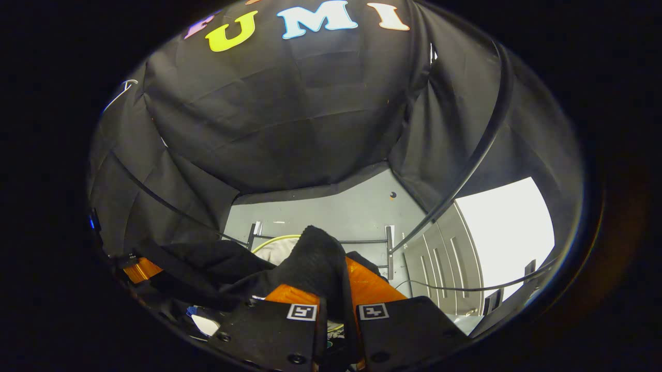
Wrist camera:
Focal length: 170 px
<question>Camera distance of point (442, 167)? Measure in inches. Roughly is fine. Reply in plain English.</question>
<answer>In this image, the depth of point (442, 167) is roughly 31in.</answer>
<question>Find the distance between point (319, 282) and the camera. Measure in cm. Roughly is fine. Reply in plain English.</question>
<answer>The camera sees point (319, 282) at a depth of 9cm.</answer>
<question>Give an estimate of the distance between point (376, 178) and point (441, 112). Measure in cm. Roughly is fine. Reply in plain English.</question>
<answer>The distance from point (376, 178) to point (441, 112) is 71cm.</answer>
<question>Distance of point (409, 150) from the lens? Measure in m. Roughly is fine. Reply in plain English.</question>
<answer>Point (409, 150) appears at a camera distance of 0.99m.</answer>
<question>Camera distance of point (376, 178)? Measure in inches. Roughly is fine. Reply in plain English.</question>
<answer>The z-distance from the camera to point (376, 178) is 47in.</answer>
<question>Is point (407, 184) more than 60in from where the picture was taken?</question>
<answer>no</answer>
